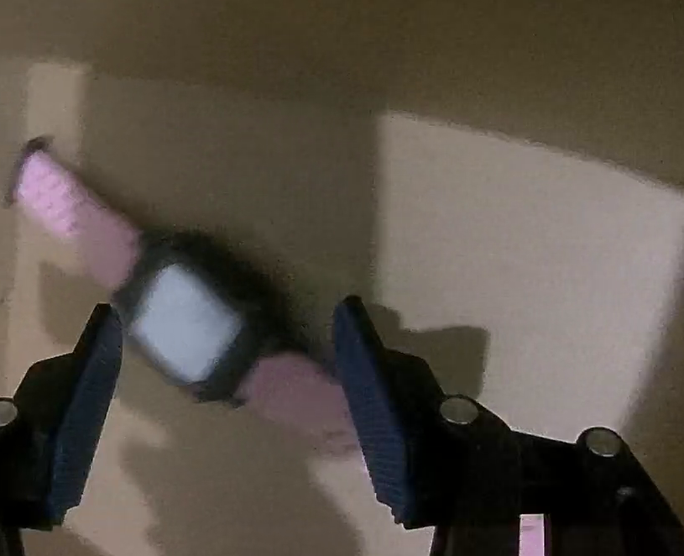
Ranking the spot at (x=24, y=108) and the pink-strapped watch at (x=181, y=321) by depth, the farther comes out as the spot at (x=24, y=108).
The depth at the box floor at (x=520, y=238) is 14.5 centimeters.
The spot at (x=582, y=369) has a depth from the camera of 14.7 centimeters.
Between the box floor at (x=520, y=238) and the pink-strapped watch at (x=181, y=321), the distance is 10.3 centimeters.
Going straight from the spot at (x=511, y=342) to the spot at (x=582, y=369) covers 2.5 centimeters.
Checking the spot at (x=270, y=386) against the spot at (x=221, y=467), the farther from the camera turns out to be the spot at (x=221, y=467).
The spot at (x=511, y=342) is at a depth of 15.2 centimeters.
Between the spot at (x=112, y=211) and the spot at (x=549, y=246), the one that comes first in depth is the spot at (x=549, y=246).
